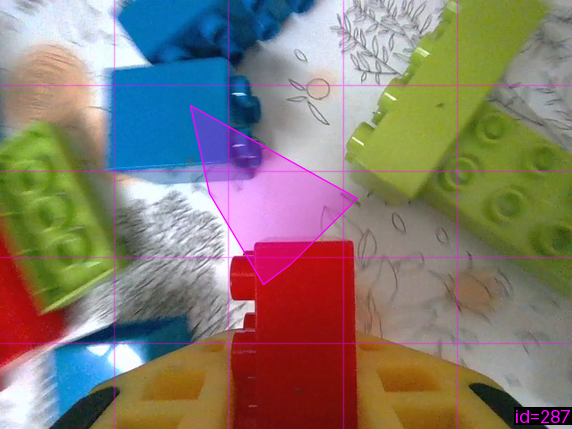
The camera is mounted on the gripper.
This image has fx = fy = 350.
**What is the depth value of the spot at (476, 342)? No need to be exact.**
approx. 12 cm

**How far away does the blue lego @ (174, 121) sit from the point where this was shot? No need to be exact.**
approx. 10 cm

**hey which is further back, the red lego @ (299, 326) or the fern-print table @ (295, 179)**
the fern-print table

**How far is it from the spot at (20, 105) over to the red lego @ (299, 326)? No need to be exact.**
approx. 16 cm

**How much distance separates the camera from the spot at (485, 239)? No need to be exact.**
approx. 11 cm

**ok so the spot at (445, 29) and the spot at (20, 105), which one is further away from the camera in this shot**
the spot at (20, 105)

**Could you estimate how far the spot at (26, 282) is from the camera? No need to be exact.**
approx. 12 cm

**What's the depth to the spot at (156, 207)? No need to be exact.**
approx. 13 cm

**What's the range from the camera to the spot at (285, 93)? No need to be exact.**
approx. 13 cm

